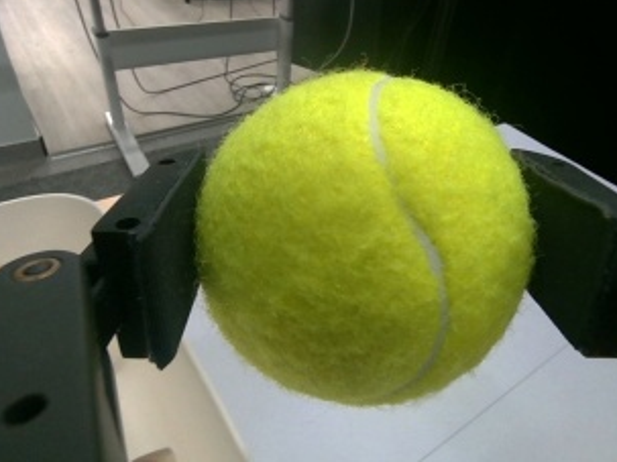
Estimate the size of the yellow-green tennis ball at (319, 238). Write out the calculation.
Actual size ≈ 6.9 cm
Edges: (198, 238), (532, 238)
Size in the image = 532 - 198 = 334 px
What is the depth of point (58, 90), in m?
2.07
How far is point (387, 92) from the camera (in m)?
0.08
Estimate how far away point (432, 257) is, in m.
0.08
